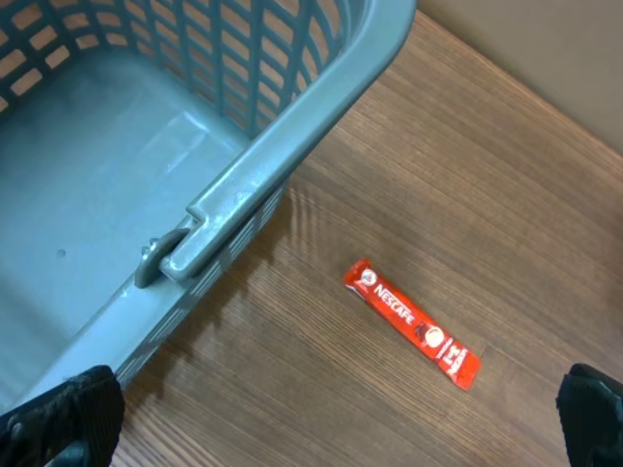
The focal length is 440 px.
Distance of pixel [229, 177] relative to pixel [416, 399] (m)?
0.342 m
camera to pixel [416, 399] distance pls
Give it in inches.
16.0 in
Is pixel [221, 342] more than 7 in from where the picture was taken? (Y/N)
Y
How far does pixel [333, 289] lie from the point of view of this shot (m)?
0.426 m
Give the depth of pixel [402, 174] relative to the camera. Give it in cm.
46.4 cm
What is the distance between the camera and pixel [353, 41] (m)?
0.153 m
